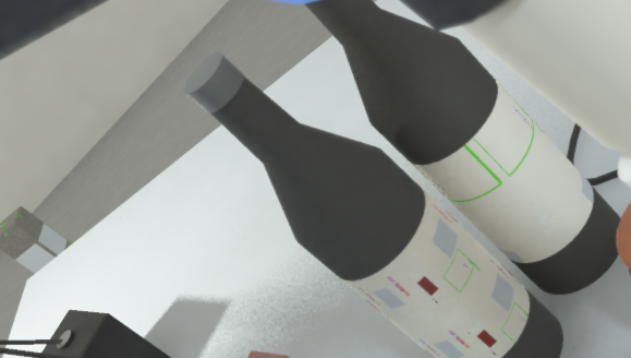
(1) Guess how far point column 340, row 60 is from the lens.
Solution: About 121.7 cm.
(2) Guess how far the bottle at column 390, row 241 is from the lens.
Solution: About 59.6 cm.
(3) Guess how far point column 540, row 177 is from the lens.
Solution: About 65.1 cm.
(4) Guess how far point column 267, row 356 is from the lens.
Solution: About 84.8 cm.
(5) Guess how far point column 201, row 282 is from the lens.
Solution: About 110.9 cm.
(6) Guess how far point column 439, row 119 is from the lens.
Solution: About 61.4 cm.
